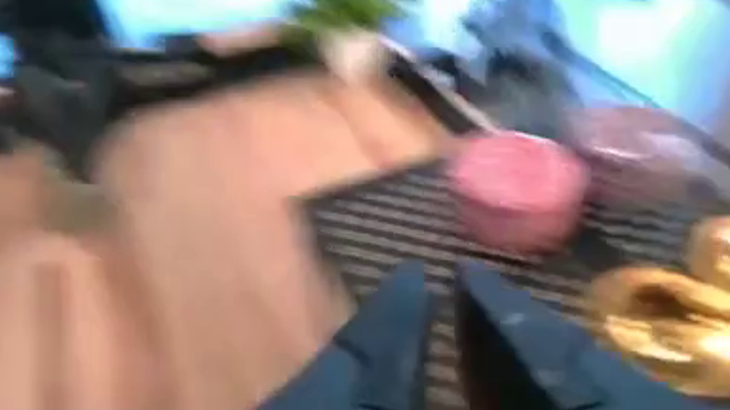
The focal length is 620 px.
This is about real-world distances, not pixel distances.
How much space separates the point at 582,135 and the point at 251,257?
0.304 meters

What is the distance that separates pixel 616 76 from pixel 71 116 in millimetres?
2364

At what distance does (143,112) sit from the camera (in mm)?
728

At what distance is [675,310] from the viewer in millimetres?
269

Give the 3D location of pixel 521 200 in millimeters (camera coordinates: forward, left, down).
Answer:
(290, -75, -2)

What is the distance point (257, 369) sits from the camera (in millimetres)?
440

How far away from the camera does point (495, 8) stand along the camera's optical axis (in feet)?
5.896

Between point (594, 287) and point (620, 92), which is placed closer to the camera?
point (594, 287)

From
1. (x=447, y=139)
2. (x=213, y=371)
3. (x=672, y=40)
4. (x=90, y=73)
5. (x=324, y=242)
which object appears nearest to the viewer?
(x=324, y=242)

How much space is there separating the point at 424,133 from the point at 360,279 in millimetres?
363

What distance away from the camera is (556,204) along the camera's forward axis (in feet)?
0.953

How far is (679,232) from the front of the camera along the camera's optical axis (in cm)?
31.8

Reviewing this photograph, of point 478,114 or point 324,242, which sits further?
point 478,114

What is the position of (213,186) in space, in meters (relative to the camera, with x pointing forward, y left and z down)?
(0.607, 0.146, -0.018)

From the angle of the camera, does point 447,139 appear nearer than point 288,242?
No

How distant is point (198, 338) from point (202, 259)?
0.085 metres

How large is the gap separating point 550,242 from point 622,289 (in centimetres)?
4.1

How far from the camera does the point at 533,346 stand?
72 mm

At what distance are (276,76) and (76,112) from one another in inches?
15.99

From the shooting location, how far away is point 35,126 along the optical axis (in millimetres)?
380

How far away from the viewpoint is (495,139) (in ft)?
1.071

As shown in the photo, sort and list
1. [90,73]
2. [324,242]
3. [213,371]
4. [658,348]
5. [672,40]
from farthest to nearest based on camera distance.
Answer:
[672,40] > [213,371] > [90,73] > [324,242] > [658,348]

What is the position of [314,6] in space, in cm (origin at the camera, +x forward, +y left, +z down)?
(66.3, 5.4, -21.6)
